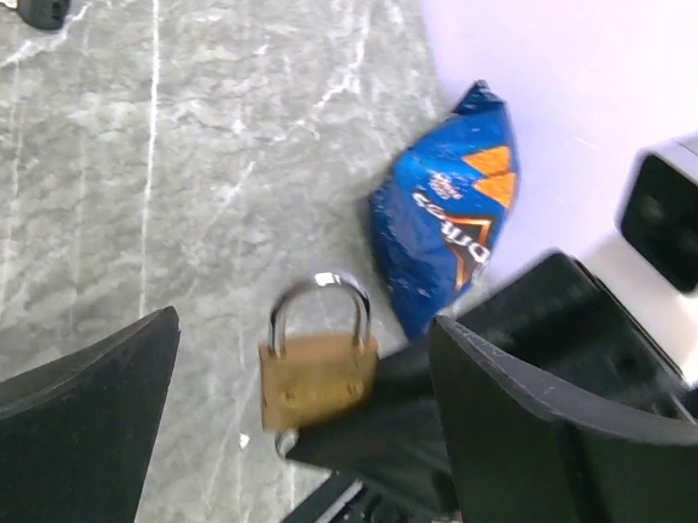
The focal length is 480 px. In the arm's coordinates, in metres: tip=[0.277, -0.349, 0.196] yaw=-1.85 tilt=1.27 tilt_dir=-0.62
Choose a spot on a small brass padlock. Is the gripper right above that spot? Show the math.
Small brass padlock: pixel (316, 376)
Spot straight below the gripper: (302, 323)
Error right in the picture ≈ 0.003 m
Error up in the picture ≈ -0.016 m
Picture right, in the arm's axes = (cos(yaw), sin(yaw)) = (cos(-1.85), sin(-1.85)) = (-0.276, -0.961)
Picture up, in the arm's axes = (-sin(yaw), cos(yaw)) = (0.961, -0.276)
Move = error right × picture right + error up × picture up = 0.003 × (-0.276, -0.961) + (-0.016) × (0.961, -0.276) = (-0.016, 0.002) m
Goal = tip + move = (0.277, -0.349) + (-0.016, 0.002) = (0.261, -0.347) m
Length of the move = √((-0.016)² + 0.002²) = 0.016 m
Lined up (within 0.02 m)? 0.016 < 0.02, so yes
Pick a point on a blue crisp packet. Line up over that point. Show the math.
Blue crisp packet: pixel (438, 211)
Spot straight below the gripper: (302, 323)
Error right in the picture ≈ 0.329 m
Error up in the picture ≈ 0.159 m
Picture right, in the arm's axes = (cos(yaw), sin(yaw)) = (cos(-1.85), sin(-1.85)) = (-0.276, -0.961)
Picture up, in the arm's axes = (-sin(yaw), cos(yaw)) = (0.961, -0.276)
Move = error right × picture right + error up × picture up = 0.329 × (-0.276, -0.961) + 0.159 × (0.961, -0.276) = (0.062, -0.360) m
Goal = tip + move = (0.277, -0.349) + (0.062, -0.360) = (0.339, -0.709) m
Length of the move = √(0.062² + (-0.360)²) = 0.365 m
Already lined up (within 0.02 m)? 0.365 ≥ 0.02, so no
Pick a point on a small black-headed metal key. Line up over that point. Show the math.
Small black-headed metal key: pixel (28, 0)
Spot straight below the gripper: (302, 323)
Error right in the picture ≈ -0.057 m
Error up in the picture ≈ 0.183 m
Picture right, in the arm's axes = (cos(yaw), sin(yaw)) = (cos(-1.85), sin(-1.85)) = (-0.276, -0.961)
Picture up, in the arm's axes = (-sin(yaw), cos(yaw)) = (0.961, -0.276)
Move = error right × picture right + error up × picture up = -0.057 × (-0.276, -0.961) + 0.183 × (0.961, -0.276) = (0.192, 0.004) m
Goal = tip + move = (0.277, -0.349) + (0.192, 0.004) = (0.469, -0.345) m
Length of the move = √(0.192² + 0.004²) = 0.192 m
Already lined up (within 0.02 m)? 0.192 ≥ 0.02, so no
